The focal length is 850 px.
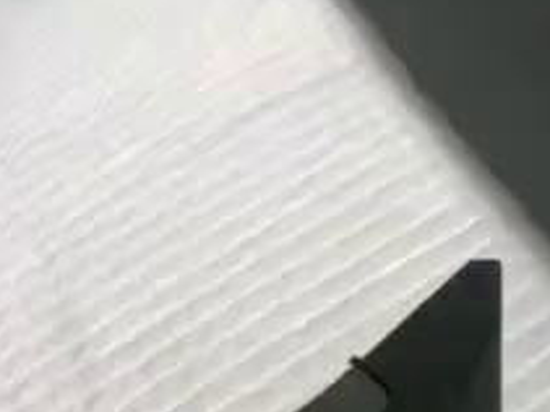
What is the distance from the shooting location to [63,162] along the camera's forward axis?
25.3 centimetres

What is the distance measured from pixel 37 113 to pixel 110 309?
7.9 cm

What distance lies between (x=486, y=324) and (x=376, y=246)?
0.115 meters

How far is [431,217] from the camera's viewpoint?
7.77 inches

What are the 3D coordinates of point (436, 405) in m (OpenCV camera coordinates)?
(0.013, 0.016, 0.067)

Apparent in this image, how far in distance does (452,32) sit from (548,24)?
0.027 metres

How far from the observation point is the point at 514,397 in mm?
166

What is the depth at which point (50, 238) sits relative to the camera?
0.238 m

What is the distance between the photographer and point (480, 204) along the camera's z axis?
194 mm

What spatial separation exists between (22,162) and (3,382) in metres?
0.067

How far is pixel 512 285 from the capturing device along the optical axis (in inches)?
7.07

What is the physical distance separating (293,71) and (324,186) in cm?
4.3

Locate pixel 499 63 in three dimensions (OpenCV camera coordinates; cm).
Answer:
(5.9, -3.7, 21.6)

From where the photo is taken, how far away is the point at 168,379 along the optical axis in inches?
7.86

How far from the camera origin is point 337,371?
0.185 m

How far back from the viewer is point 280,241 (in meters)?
0.210

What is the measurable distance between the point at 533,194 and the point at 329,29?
86mm

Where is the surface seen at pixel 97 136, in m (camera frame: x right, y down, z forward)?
(-0.047, -0.020, 0.255)
